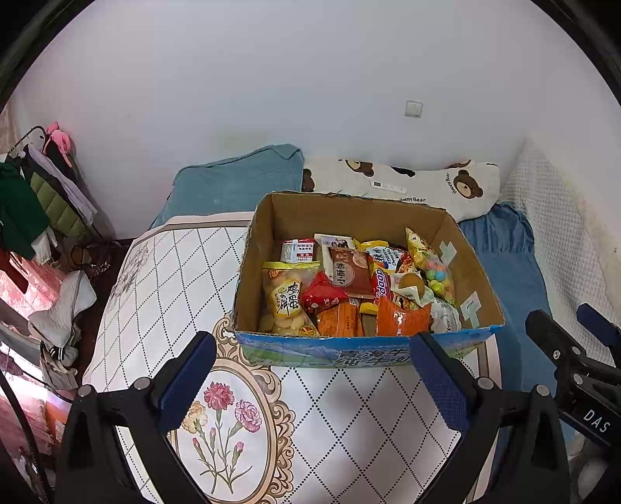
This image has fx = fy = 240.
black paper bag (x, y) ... Not in view
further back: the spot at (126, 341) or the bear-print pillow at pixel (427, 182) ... The bear-print pillow at pixel (427, 182)
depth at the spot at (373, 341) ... 22.4 cm
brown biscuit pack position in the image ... (349, 273)
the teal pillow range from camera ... 104.1 cm
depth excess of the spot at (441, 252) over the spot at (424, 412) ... 14.5 cm
